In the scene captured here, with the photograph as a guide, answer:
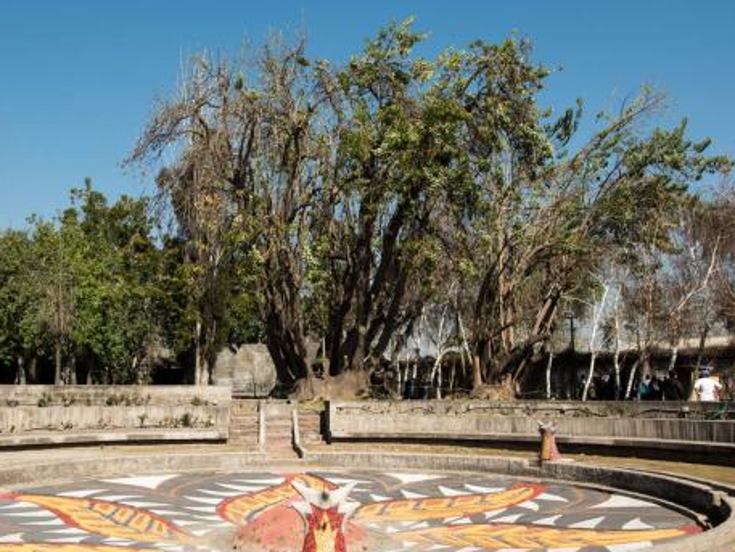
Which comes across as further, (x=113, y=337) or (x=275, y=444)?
(x=113, y=337)

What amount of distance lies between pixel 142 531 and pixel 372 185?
1597 centimetres

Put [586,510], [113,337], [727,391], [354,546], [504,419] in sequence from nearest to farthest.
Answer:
[354,546] → [586,510] → [504,419] → [727,391] → [113,337]

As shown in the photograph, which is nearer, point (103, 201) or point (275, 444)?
point (275, 444)

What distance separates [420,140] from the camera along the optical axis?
25470 mm

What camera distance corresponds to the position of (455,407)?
23533mm

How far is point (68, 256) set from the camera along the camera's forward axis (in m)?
39.9

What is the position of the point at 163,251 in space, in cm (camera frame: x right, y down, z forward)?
(-1027, -122, 4278)

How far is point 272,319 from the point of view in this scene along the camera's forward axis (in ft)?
91.0

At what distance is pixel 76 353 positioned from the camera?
42656 millimetres

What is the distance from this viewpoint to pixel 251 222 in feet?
83.8

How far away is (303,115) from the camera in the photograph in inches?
1038

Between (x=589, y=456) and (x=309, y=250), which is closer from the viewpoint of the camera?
(x=589, y=456)

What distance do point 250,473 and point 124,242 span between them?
32.8m

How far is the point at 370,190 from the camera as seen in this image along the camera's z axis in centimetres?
2637

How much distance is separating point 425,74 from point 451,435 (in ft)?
36.2

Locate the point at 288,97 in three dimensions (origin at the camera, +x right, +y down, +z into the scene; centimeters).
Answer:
(-248, -557, 2685)

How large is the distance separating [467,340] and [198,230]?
39.7 ft

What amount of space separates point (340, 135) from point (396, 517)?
625 inches

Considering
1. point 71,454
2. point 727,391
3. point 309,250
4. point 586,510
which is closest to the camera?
point 586,510

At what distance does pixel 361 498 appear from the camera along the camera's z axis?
49.0 feet

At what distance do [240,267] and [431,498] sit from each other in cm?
1339

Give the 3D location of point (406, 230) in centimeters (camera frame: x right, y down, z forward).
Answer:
(123, -147, 2826)
